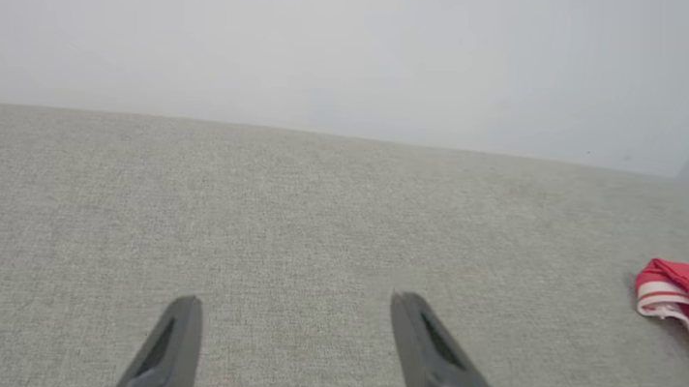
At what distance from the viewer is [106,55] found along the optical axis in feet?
1.677

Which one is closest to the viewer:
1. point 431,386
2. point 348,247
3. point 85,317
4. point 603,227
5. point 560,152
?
point 431,386

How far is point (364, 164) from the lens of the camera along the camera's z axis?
0.383 meters

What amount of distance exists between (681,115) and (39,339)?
2.763ft

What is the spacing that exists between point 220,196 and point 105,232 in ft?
0.243

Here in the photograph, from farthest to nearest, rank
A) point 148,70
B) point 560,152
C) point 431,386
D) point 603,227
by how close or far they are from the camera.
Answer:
point 560,152, point 148,70, point 603,227, point 431,386

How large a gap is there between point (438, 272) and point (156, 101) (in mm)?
415

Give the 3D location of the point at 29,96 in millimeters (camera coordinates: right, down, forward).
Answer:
(-352, -111, 509)

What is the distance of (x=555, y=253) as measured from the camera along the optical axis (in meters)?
0.314

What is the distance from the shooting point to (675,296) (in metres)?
0.273

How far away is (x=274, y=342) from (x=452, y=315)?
3.69 inches

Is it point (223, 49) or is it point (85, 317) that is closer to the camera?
point (85, 317)

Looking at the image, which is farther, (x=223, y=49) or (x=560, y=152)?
(x=560, y=152)

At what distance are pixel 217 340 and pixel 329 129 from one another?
1.438 ft

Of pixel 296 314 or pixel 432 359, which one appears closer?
pixel 432 359

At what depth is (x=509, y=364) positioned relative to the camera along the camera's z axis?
8.91 inches

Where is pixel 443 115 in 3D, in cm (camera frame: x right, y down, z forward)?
(12.8, -10.1, 64.5)

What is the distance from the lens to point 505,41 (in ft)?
2.012

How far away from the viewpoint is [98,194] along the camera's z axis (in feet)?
0.917

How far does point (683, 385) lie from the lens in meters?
0.239

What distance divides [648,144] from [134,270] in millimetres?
769

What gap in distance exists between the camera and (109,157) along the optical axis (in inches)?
12.78

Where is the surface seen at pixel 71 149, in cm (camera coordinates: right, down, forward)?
(-19.5, -3.2, 32.7)
